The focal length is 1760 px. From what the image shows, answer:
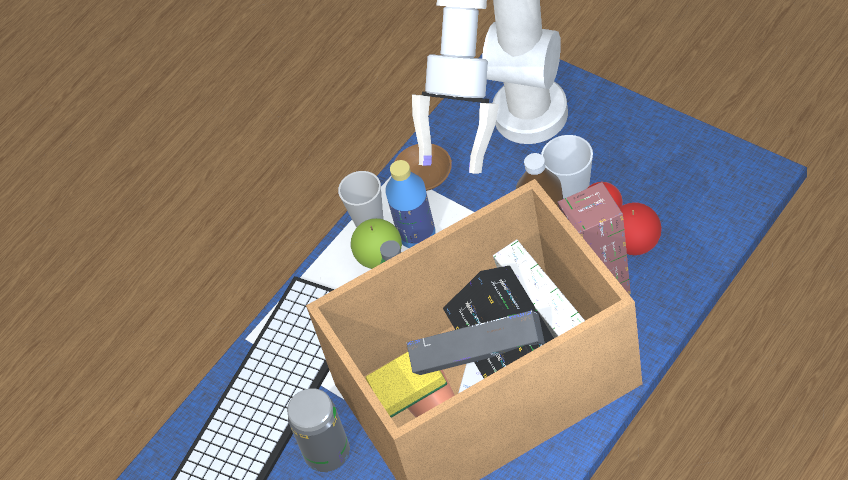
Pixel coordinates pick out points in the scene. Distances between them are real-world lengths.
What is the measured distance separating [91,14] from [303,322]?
73.55 inches

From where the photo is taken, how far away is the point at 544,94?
282.9cm

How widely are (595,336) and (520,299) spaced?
0.425 feet

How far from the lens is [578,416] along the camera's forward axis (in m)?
2.550

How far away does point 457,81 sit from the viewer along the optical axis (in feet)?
8.115

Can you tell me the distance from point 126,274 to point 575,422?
5.149ft

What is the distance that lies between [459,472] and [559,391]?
18.2cm

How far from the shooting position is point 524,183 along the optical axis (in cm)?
260.5

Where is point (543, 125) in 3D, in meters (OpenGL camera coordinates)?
(0.193, 0.185, -2.847)

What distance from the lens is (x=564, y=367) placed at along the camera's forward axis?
2.432 m

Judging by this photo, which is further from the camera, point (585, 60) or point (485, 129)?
point (585, 60)

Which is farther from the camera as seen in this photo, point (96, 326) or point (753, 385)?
point (96, 326)

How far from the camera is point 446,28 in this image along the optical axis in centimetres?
248.5

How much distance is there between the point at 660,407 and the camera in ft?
11.362

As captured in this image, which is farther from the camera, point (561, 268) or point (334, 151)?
point (334, 151)

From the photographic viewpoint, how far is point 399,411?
252.4 cm

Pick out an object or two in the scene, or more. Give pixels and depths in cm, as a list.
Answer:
- jar (318,430): 248.1 cm
- cup (569,162): 280.1 cm

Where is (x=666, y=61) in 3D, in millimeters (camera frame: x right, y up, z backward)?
(547, 402, -3974)
